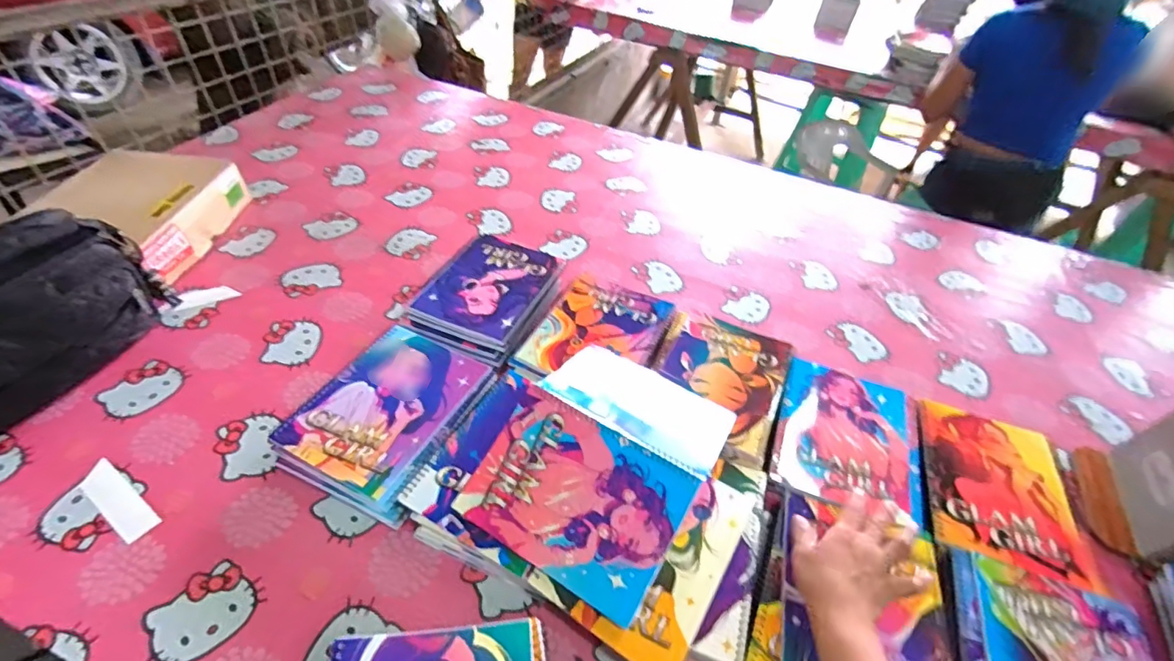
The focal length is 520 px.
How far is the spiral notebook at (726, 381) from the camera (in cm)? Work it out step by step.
Edge pixels: (651, 365), (777, 408)
Actual size: about 17.0 cm
Apparent size = sqrt((777 - 651)^2 + (408 - 365)^2) = 133 px
Depth = focal length * actual size / apparent size = 520 * 17.0 / 133 = 66.5 cm
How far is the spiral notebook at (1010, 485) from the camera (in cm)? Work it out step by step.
Edge pixels: (919, 402), (1102, 592)
Actual size: about 30.0 cm
Apparent size = sqrt((1102 - 919)^2 + (592 - 402)^2) = 264 px
Depth = focal length * actual size / apparent size = 520 * 30.0 / 264 = 59.1 cm
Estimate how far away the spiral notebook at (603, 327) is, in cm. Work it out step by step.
Edge pixels: (511, 364), (674, 308)
Actual size: about 23.3 cm
Apparent size = sqrt((674 - 511)^2 + (364 - 308)^2) = 172 px
Depth = focal length * actual size / apparent size = 520 * 23.3 / 172 = 70.4 cm
